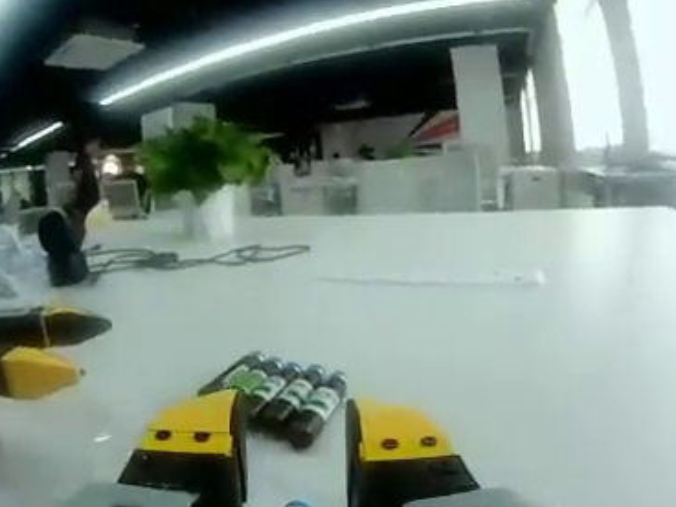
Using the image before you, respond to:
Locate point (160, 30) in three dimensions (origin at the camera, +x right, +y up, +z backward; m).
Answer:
(-1.774, 2.223, -3.152)

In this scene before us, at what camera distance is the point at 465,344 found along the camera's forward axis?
31.6 cm

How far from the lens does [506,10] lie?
3.46 metres

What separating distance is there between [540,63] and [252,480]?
490.6cm

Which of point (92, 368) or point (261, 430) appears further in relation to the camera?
point (92, 368)

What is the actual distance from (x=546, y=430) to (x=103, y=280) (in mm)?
673

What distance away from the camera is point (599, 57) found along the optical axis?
2027 mm

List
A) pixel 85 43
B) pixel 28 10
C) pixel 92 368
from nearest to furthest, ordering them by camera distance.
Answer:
pixel 92 368, pixel 28 10, pixel 85 43

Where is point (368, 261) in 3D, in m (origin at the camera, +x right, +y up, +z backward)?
(0.048, -0.013, -0.612)

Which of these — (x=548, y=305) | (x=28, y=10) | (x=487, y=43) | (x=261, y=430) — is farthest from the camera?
(x=487, y=43)

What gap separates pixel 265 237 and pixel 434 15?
3899 mm

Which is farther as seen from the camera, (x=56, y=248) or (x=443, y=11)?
(x=443, y=11)

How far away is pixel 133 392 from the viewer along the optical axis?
0.873 feet

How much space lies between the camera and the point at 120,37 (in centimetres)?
293.8

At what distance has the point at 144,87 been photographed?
4.07 metres

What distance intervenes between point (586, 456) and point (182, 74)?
16.007ft

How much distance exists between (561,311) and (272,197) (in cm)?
487.4

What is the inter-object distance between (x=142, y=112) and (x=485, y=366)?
18.376 feet

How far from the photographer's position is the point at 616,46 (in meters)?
1.70

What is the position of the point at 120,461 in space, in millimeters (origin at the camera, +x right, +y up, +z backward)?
(-128, -132, -185)

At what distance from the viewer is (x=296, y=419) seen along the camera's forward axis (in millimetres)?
220

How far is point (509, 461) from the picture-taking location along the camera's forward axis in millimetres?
175
